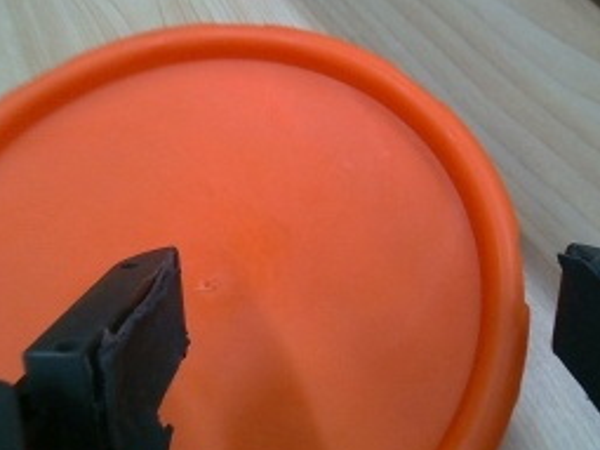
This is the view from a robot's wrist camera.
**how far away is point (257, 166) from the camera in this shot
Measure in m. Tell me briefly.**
Along the camera's viewing axis, point (257, 166) is 0.136 m out.

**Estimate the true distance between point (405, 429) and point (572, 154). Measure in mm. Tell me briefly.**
distance from point (405, 429) to point (572, 154) is roughly 99 mm

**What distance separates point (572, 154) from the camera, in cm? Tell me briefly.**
From the lens, point (572, 154) is about 14.5 cm away.

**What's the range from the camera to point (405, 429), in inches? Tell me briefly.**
The camera sees point (405, 429) at a depth of 3.7 in.

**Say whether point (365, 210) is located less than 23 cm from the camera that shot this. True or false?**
True

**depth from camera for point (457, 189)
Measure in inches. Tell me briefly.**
Point (457, 189) is at a depth of 4.8 in.

